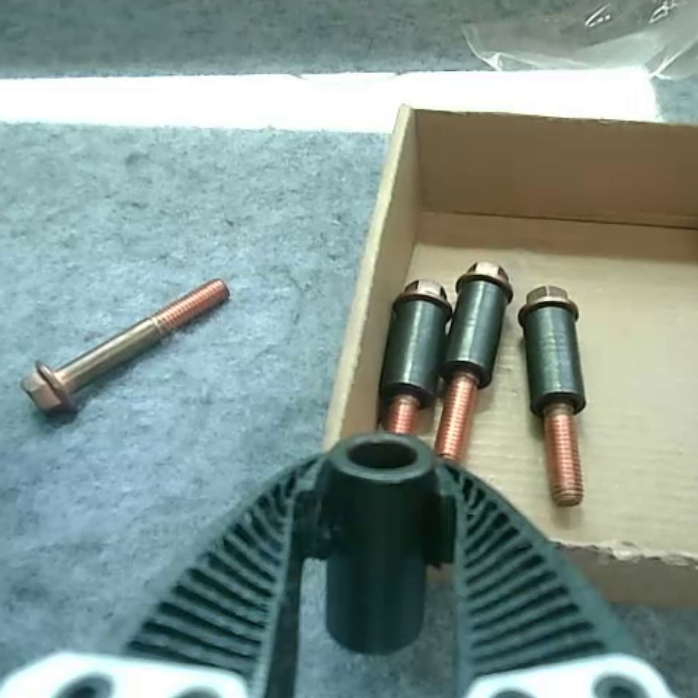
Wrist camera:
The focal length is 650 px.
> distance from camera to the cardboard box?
roughly 19 cm
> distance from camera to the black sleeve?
roughly 12 cm
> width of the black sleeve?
roughly 2 cm
